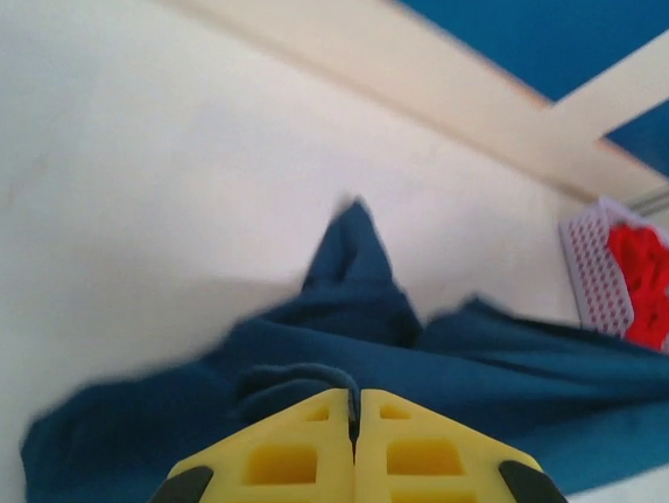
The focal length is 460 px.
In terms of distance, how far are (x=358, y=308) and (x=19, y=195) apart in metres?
0.29

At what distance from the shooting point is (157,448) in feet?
1.02

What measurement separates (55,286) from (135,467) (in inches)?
5.32

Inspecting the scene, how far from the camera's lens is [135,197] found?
380mm

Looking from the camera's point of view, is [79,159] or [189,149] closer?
[79,159]

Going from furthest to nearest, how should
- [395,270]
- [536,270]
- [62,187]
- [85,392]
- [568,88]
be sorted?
[536,270] → [568,88] → [395,270] → [62,187] → [85,392]

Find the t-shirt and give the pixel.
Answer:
[465, 363]

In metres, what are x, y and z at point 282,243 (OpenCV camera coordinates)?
(-0.050, -0.008, 0.445)

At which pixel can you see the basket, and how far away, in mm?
(587, 258), 709 mm

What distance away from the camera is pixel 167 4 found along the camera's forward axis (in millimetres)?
471

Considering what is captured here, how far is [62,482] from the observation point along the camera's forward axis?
283 mm

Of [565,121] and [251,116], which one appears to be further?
[565,121]

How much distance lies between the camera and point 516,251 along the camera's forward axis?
671 millimetres

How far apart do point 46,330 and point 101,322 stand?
1.34 inches

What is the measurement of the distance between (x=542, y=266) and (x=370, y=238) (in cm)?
35.1

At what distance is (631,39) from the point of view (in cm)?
52.5

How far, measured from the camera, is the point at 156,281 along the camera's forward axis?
1.199ft

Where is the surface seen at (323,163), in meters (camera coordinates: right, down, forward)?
(-0.012, -0.098, 0.514)

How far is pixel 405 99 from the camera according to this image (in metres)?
0.61
